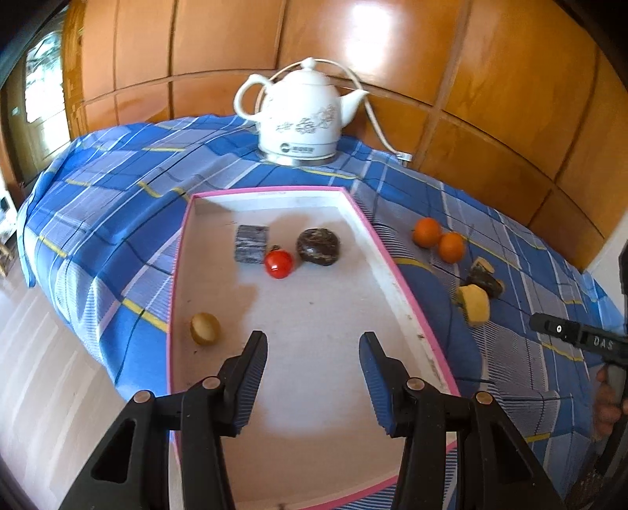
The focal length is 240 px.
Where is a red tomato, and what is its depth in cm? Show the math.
Location: (279, 263)
Endpoints: (269, 252), (289, 274)
Span in the image = sqrt((289 - 269)^2 + (274 - 252)^2) = 30 px
True span: about 2.6 cm
Depth = focal length * true span / span in the image = 240 * 2.6 / 30 = 20.8 cm
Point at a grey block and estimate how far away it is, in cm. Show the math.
Location: (251, 243)
Endpoints: (249, 263), (252, 225)
Span in the image = sqrt((252 - 249)^2 + (263 - 225)^2) = 38 px
True span: about 3.5 cm
Depth = focal length * true span / span in the image = 240 * 3.5 / 38 = 22.1 cm
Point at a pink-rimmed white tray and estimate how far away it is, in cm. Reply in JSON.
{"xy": [353, 288], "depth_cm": 22.4}
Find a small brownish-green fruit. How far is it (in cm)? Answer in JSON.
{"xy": [205, 329], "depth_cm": 15.9}
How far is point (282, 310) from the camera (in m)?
0.198
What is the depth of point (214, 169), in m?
0.336
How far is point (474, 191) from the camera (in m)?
0.483
